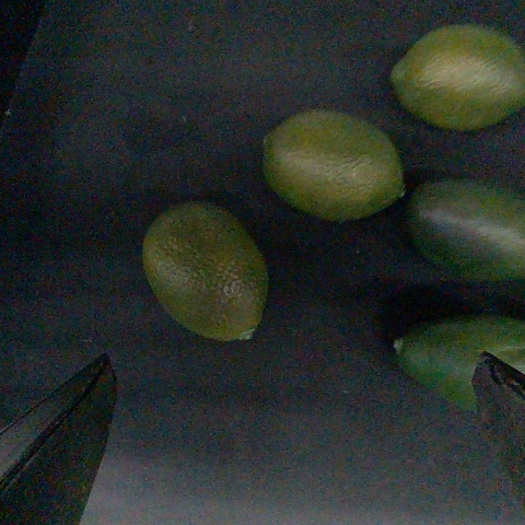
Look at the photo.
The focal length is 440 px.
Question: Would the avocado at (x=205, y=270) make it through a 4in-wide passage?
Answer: yes

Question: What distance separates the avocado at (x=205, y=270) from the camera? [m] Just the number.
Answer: 0.226

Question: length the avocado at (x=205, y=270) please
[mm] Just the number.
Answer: 86

